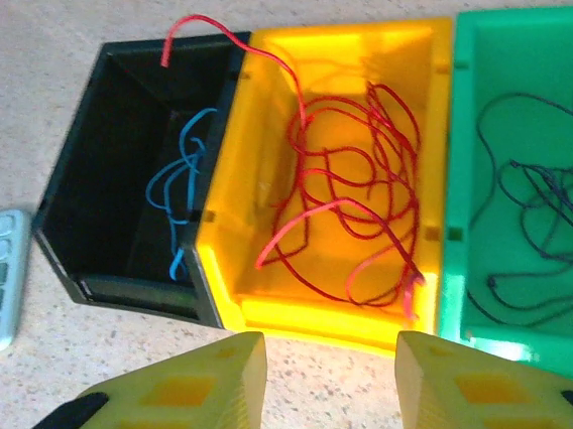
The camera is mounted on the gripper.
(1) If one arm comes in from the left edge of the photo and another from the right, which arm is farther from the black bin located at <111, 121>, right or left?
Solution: right
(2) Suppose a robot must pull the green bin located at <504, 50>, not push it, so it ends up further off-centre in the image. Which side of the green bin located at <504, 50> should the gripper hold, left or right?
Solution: right
